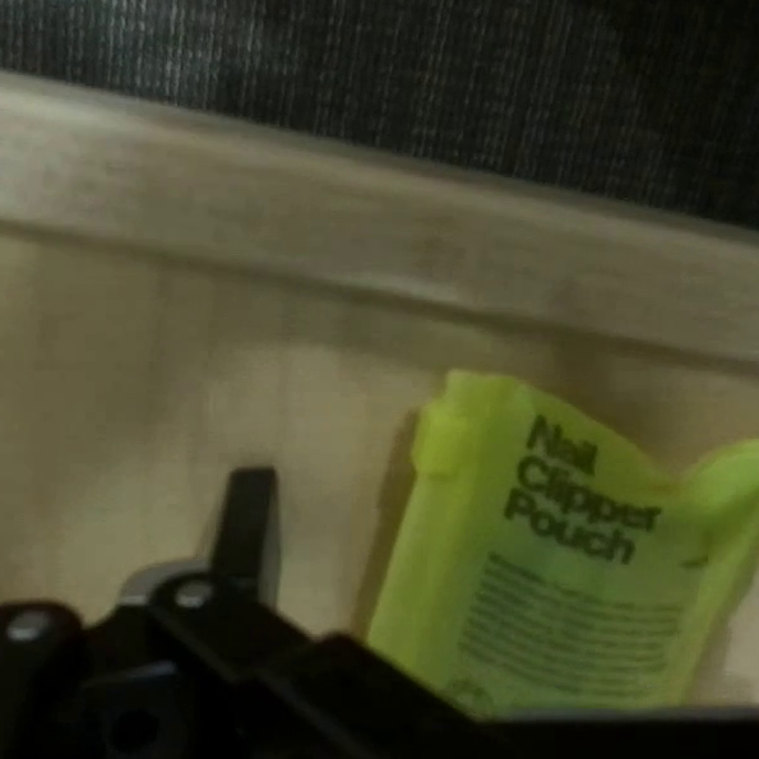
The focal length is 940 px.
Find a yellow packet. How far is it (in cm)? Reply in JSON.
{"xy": [574, 560], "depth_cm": 14.2}
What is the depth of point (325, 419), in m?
0.148
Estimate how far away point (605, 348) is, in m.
0.145
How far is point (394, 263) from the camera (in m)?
0.135
